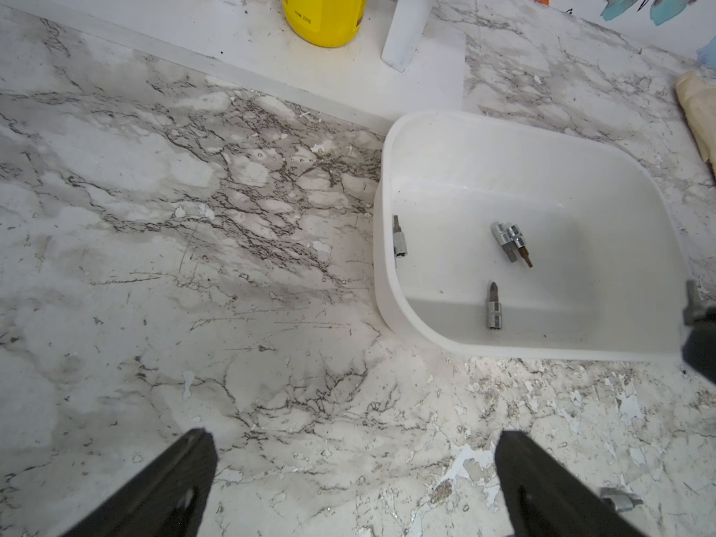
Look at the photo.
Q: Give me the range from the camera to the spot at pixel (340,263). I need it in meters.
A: about 0.234 meters
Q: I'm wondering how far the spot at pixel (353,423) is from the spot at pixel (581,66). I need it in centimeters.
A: about 49.7 centimeters
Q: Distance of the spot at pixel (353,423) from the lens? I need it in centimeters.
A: about 20.2 centimeters
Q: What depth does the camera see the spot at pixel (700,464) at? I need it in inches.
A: about 10.2 inches
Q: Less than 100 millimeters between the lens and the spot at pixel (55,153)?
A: no
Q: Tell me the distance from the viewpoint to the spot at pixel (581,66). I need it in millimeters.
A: about 402 millimeters
